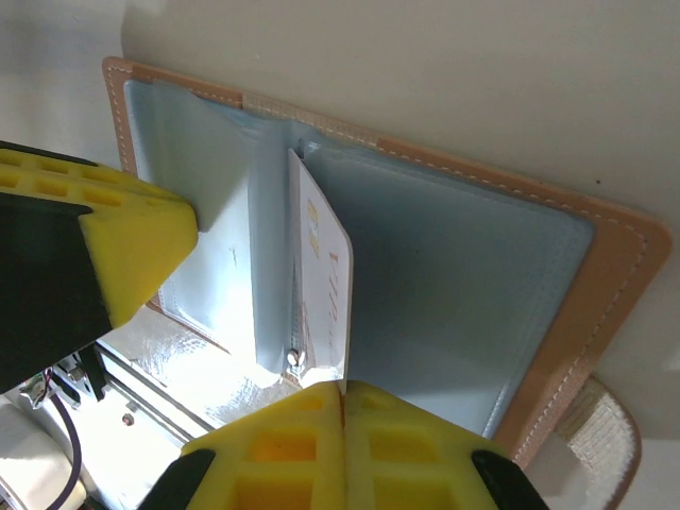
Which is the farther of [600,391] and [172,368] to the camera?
[172,368]

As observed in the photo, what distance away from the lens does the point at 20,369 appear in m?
0.11

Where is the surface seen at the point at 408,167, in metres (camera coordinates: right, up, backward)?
(0.016, 0.019, -0.092)

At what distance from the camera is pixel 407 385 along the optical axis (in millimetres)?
118

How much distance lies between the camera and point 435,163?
0.09 metres

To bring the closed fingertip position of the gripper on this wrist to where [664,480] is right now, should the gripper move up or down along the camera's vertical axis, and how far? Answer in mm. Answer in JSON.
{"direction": "down", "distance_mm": 18}

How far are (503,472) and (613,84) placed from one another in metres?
0.06

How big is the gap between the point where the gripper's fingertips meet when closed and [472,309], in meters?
0.04

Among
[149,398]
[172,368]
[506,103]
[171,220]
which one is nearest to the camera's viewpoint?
[506,103]

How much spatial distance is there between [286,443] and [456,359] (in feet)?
0.17

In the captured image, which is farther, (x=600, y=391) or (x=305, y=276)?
(x=305, y=276)

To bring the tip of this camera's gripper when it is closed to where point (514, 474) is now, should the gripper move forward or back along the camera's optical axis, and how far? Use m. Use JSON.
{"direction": "back", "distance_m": 0.037}

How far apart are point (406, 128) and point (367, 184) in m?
0.02

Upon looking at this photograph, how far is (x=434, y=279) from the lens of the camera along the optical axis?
101 millimetres

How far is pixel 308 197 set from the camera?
9.7 cm

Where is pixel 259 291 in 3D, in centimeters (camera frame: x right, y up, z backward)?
(-2.5, -1.2, -13.2)

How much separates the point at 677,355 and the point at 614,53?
0.185 feet

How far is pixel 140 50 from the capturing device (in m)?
0.13

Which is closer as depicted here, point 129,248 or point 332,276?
point 332,276

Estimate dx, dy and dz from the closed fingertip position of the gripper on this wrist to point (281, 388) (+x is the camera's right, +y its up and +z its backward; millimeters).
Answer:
(-25, -21, -78)

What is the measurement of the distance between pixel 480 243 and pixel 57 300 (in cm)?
10.5

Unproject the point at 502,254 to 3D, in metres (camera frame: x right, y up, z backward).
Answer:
(0.035, 0.000, -0.088)

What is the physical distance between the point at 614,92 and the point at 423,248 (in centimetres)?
4.7

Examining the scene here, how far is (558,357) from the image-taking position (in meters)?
0.09

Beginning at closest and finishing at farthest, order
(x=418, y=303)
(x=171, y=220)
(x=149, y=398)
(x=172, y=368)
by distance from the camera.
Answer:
1. (x=418, y=303)
2. (x=171, y=220)
3. (x=172, y=368)
4. (x=149, y=398)

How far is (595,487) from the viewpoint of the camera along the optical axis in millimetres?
105

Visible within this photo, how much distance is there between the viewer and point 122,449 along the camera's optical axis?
376 millimetres
